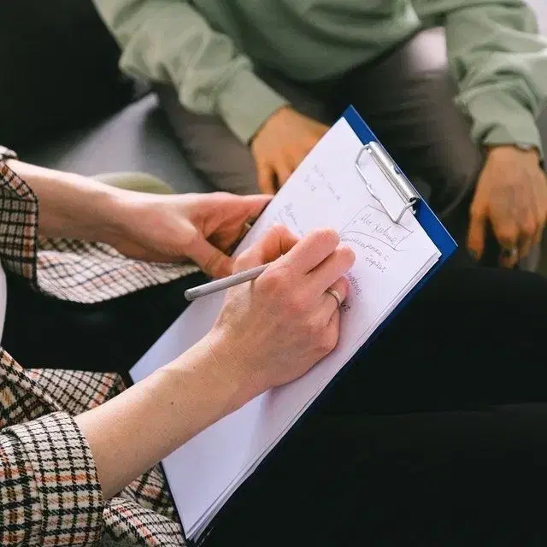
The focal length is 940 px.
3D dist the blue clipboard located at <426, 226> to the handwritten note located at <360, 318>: 8.0 centimetres
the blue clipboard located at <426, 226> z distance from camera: 61.5 centimetres
